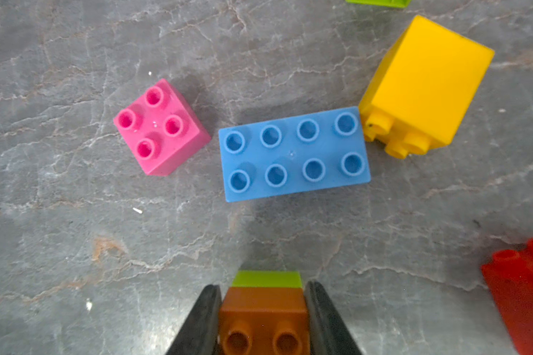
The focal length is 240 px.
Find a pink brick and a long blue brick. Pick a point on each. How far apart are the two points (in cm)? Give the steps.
Pink brick: at (159, 127), depth: about 11.4 cm
Long blue brick: at (294, 154), depth: about 10.8 cm
Difference in the image plane: about 6.4 cm
Depth difference = 11.4 - 10.8 = 0.6 cm
Total distance = sqrt(difference in the image plane^2 + depth difference^2) = sqrt(6.4^2 + 0.6^2) = 6.4 cm
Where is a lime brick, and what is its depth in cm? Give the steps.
Pixel: (267, 279)
Edges: (234, 278), (301, 279)
Apparent size = sqrt((301 - 234)^2 + (279 - 278)^2) = 67 px
Real size: about 3.1 cm
Depth = focal length * real size / apparent size = 240 * 3.1 / 67 = 11.1 cm
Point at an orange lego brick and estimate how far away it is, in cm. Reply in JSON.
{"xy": [261, 317], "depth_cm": 8.1}
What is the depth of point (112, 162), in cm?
13.4
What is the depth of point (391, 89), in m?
0.095
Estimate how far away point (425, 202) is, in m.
0.118
